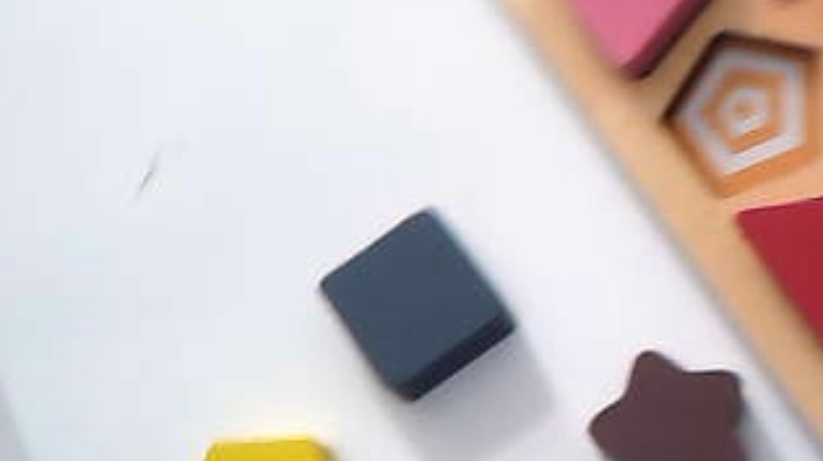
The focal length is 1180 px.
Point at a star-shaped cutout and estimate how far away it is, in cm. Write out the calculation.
Pixel: (670, 431)
Edges: (595, 438), (735, 426)
Size in the image = sqrt((735 - 595)**2 + (438 - 426)**2) = 141 px
Actual size ~ 2.7 cm
Depth = focal length * actual size / size in the image = 1180 * 2.7 / 141 = 22.6 cm
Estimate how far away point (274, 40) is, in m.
0.277
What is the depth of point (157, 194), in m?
0.272
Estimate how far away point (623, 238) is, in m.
0.251
